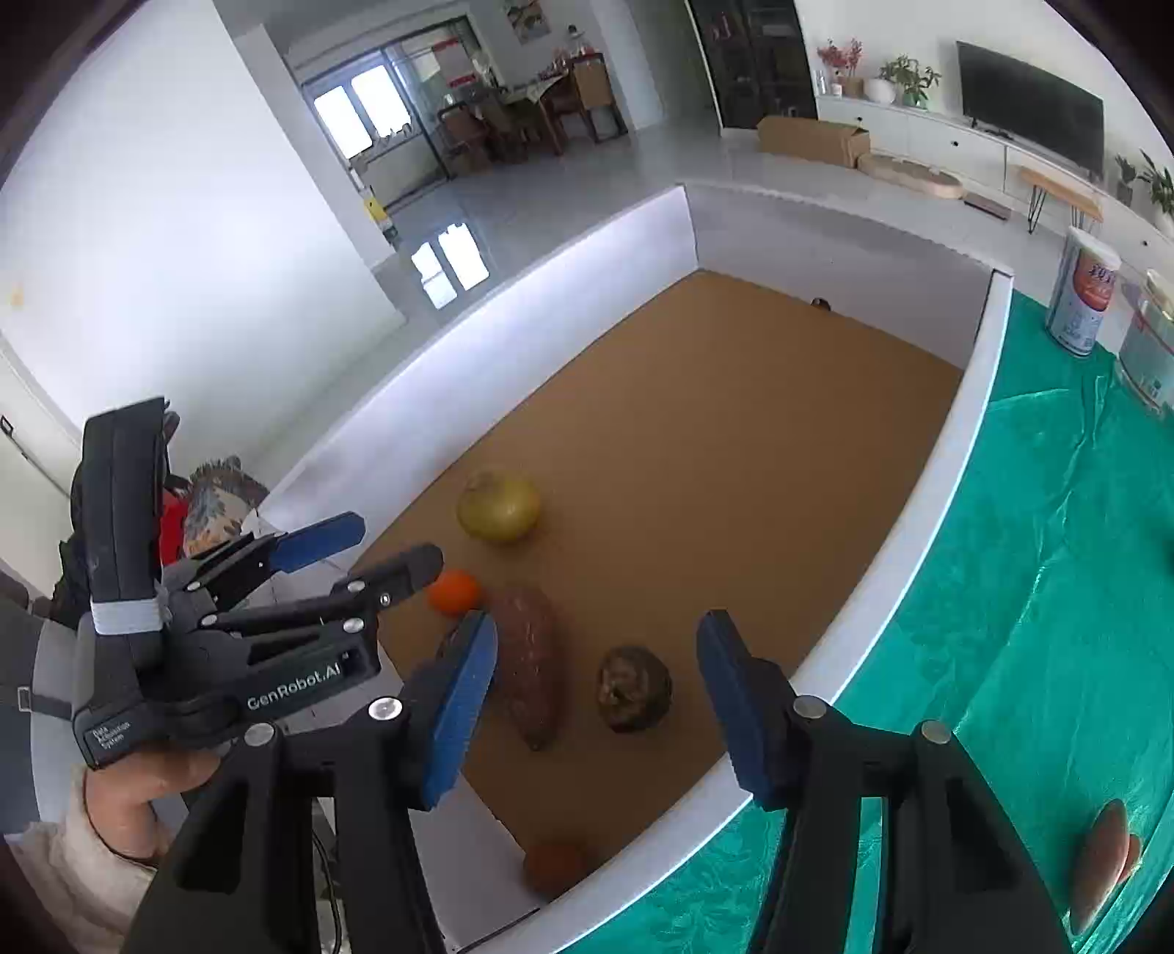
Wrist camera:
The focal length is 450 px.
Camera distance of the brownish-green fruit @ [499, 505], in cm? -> 25.5 cm
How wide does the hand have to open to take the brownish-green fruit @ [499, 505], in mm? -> 50 mm
